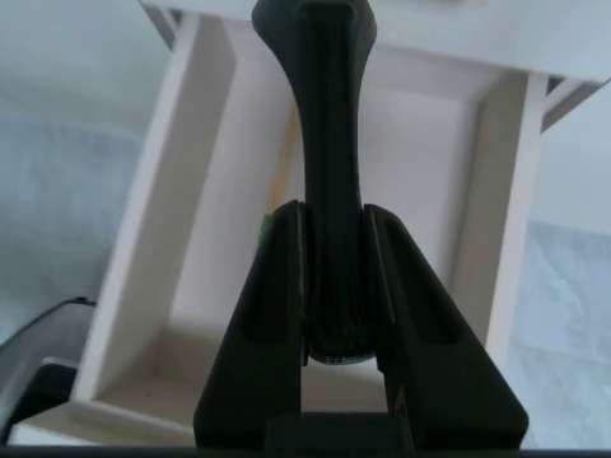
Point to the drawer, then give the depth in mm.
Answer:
(509, 218), 367 mm

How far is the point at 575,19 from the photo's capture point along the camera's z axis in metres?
0.258

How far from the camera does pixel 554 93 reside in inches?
13.94

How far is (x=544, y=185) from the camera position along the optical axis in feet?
1.854

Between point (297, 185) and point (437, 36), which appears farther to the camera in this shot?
point (297, 185)

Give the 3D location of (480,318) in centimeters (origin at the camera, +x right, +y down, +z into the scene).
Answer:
(16.5, 8.5, 39.0)

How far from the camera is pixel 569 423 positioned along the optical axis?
82.7 cm

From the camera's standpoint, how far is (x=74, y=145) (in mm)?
986

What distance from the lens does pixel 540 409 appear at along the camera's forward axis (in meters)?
0.834

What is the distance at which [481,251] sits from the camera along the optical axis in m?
0.422

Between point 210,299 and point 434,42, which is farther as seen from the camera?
point 210,299

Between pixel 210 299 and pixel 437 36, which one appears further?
pixel 210 299

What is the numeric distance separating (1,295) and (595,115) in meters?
1.159

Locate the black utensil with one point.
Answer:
[325,76]

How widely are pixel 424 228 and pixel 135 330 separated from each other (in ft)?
1.140

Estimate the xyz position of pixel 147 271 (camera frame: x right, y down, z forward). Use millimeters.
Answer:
(-160, 43, 417)

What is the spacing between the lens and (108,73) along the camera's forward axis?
471 mm

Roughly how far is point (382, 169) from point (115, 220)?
695 millimetres

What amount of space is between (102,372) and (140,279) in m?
0.090
